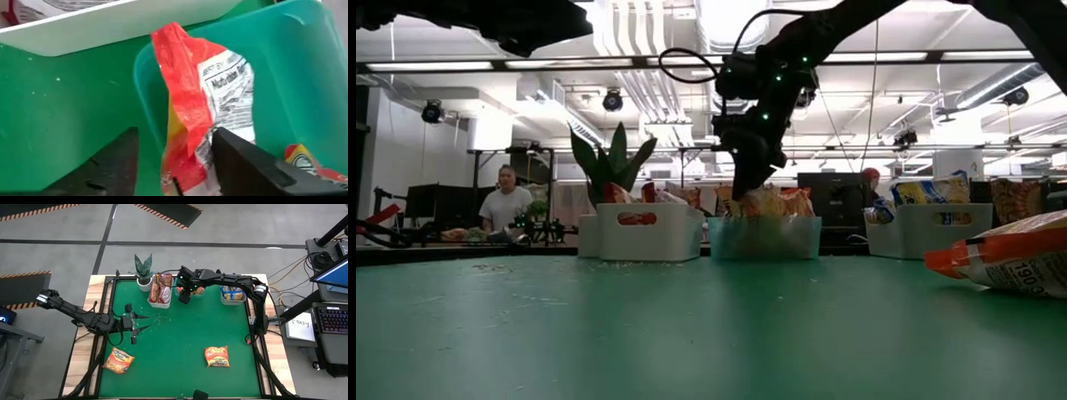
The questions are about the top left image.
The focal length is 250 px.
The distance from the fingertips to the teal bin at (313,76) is 13.4 cm.
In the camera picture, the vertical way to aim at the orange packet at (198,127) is up.
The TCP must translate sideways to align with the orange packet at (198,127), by 0.5 cm to the right.
